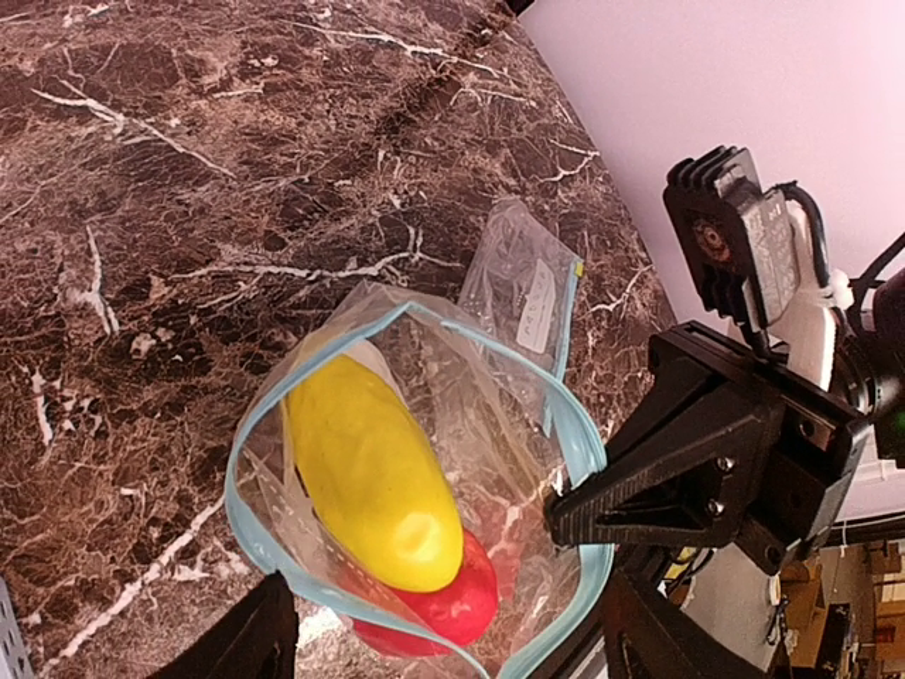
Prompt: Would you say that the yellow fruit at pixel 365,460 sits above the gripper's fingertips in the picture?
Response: Yep.

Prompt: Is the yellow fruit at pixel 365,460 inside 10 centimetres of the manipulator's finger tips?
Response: yep

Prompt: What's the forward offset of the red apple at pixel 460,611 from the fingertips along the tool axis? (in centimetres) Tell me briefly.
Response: 6.0 centimetres in the pointing direction.

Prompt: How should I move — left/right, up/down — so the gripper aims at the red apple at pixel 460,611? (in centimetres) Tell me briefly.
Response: Adjust 0.6 centimetres to the right and 9.3 centimetres down.

